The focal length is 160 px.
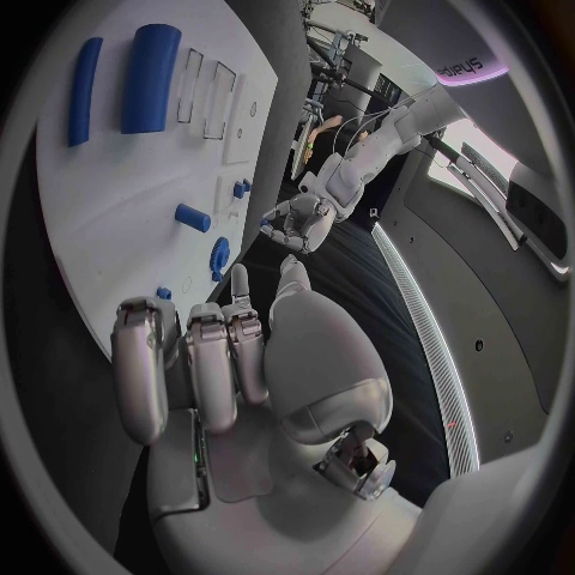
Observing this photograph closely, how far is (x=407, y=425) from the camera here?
0.644 metres

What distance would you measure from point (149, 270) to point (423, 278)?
213.9 cm

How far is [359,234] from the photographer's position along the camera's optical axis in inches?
91.91

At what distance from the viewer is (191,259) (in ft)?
0.691

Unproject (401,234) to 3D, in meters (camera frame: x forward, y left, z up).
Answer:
(1.977, -1.765, 0.635)

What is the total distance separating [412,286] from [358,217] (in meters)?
1.549

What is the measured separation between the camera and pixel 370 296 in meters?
1.316

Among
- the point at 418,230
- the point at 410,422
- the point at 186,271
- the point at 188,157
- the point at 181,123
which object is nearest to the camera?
the point at 181,123

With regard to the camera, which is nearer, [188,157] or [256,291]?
[188,157]

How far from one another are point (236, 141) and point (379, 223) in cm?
319.0

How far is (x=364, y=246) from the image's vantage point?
2.077 meters

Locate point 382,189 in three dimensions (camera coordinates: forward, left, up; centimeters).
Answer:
(246.2, -184.4, 145.5)

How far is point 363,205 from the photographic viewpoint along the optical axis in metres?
2.595

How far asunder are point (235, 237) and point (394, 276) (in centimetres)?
216.0

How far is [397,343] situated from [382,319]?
0.199 m

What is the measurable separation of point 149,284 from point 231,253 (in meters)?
0.273

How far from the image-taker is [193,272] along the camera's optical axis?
229 mm

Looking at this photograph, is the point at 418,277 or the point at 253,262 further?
the point at 418,277

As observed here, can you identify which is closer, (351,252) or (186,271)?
(186,271)

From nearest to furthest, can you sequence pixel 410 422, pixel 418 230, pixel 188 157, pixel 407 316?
pixel 188 157 → pixel 410 422 → pixel 407 316 → pixel 418 230

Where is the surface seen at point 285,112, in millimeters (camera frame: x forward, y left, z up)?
(379, -6, 426)

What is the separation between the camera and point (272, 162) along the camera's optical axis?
0.475m

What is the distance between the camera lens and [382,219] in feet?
8.480
